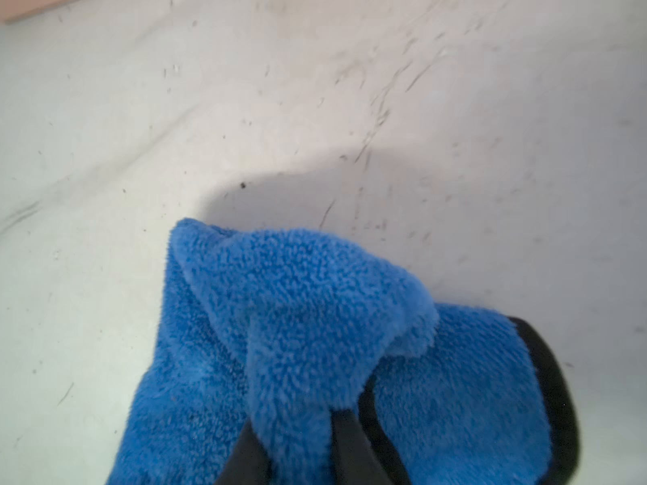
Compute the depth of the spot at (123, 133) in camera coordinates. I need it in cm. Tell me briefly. Measured from the camera, the spot at (123, 133) is 12.8 centimetres away.
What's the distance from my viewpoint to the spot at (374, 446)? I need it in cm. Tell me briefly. The spot at (374, 446) appears at a camera distance of 9.6 centimetres.
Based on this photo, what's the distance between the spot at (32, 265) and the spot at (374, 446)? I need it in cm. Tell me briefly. The spot at (32, 265) and the spot at (374, 446) sit about 18.4 centimetres from each other.
